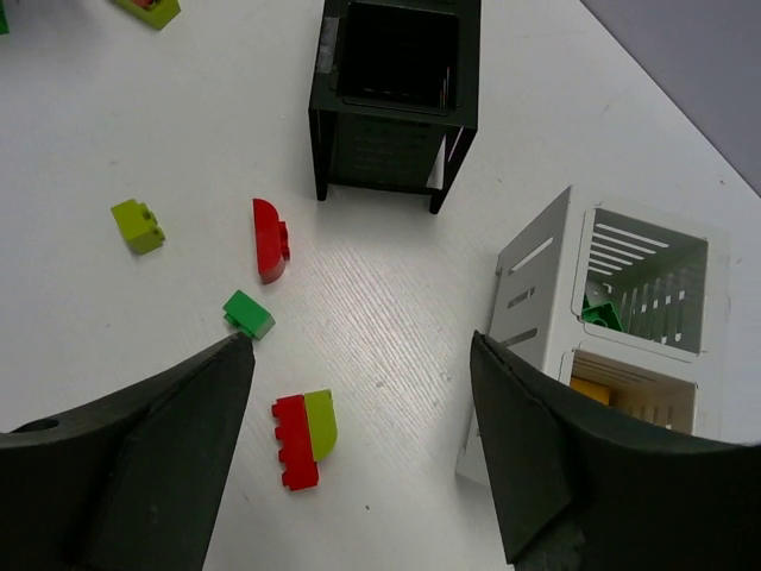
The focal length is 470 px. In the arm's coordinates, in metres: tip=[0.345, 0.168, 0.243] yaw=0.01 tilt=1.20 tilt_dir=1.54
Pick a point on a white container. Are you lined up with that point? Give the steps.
White container: pixel (646, 261)
Where the gripper would land if lowered straight down: (341, 401)
Gap right in the picture ≈ 0.211 m
Gap up in the picture ≈ 0.093 m
Picture right, in the arm's axes = (cos(yaw), sin(yaw)) = (cos(0.01), sin(0.01)) = (1.000, 0.010)
Picture up, in the arm's axes = (-sin(yaw), cos(yaw)) = (-0.010, 1.000)
Move = gap right × picture right + gap up × picture up = 0.211 × (1.000, 0.010) + 0.093 × (-0.010, 1.000) = (0.210, 0.095) m
Target = tip + move = (0.345, 0.168) + (0.210, 0.095) = (0.555, 0.263) m
Distance to move = √(0.210² + 0.095²) = 0.230 m
Lined up (within 0.02 m)? 0.230 ≥ 0.02, so no
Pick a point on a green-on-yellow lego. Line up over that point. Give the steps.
Green-on-yellow lego: pixel (140, 232)
Where the gripper would land if lowered straight down: (341, 401)
Gap right in the picture ≈ -0.160 m
Gap up in the picture ≈ 0.122 m
Picture right, in the arm's axes = (cos(yaw), sin(yaw)) = (cos(0.01), sin(0.01)) = (1.000, 0.010)
Picture up, in the arm's axes = (-sin(yaw), cos(yaw)) = (-0.010, 1.000)
Move = gap right × picture right + gap up × picture up = -0.160 × (1.000, 0.010) + 0.122 × (-0.010, 1.000) = (-0.161, 0.120) m
Target = tip + move = (0.345, 0.168) + (-0.161, 0.120) = (0.184, 0.288) m
Distance to move = √((-0.161)² + 0.120²) = 0.201 m
Lined up before moving (within 0.02 m)? 0.201 ≥ 0.02, so no
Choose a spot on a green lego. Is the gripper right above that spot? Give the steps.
Green lego: pixel (162, 17)
Where the gripper would land if lowered straight down: (341, 401)
Gap right in the picture ≈ -0.182 m
Gap up in the picture ≈ 0.349 m
Picture right, in the arm's axes = (cos(yaw), sin(yaw)) = (cos(0.01), sin(0.01)) = (1.000, 0.010)
Picture up, in the arm's axes = (-sin(yaw), cos(yaw)) = (-0.010, 1.000)
Move = gap right × picture right + gap up × picture up = -0.182 × (1.000, 0.010) + 0.349 × (-0.010, 1.000) = (-0.185, 0.347) m
Target = tip + move = (0.345, 0.168) + (-0.185, 0.347) = (0.160, 0.515) m
Distance to move = √((-0.185)² + 0.347²) = 0.393 m
Lined up (within 0.02 m)? 0.393 ≥ 0.02, so no
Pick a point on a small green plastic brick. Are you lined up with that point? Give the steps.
Small green plastic brick: pixel (244, 314)
Where the gripper would land if lowered straight down: (341, 401)
Gap right in the picture ≈ -0.075 m
Gap up in the picture ≈ 0.060 m
Picture right, in the arm's axes = (cos(yaw), sin(yaw)) = (cos(0.01), sin(0.01)) = (1.000, 0.010)
Picture up, in the arm's axes = (-sin(yaw), cos(yaw)) = (-0.010, 1.000)
Move = gap right × picture right + gap up × picture up = -0.075 × (1.000, 0.010) + 0.060 × (-0.010, 1.000) = (-0.076, 0.059) m
Target = tip + move = (0.345, 0.168) + (-0.076, 0.059) = (0.269, 0.227) m
Distance to move = √((-0.076)² + 0.059²) = 0.096 m
Lined up (within 0.02 m)? 0.096 ≥ 0.02, so no
